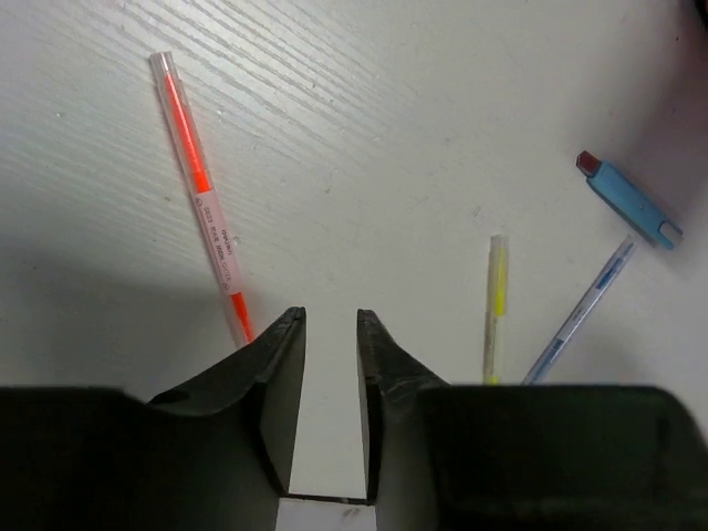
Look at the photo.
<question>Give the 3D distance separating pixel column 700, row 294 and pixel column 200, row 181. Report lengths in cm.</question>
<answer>46.9 centimeters</answer>
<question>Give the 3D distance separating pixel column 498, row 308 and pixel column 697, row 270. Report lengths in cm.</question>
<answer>24.8 centimeters</answer>
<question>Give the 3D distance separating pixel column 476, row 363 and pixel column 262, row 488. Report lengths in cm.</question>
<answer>23.8 centimeters</answer>
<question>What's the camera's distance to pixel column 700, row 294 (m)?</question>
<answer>0.413 meters</answer>
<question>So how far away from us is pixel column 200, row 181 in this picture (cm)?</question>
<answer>18.1 centimeters</answer>
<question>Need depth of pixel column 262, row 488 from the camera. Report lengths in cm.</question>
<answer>8.7 centimeters</answer>
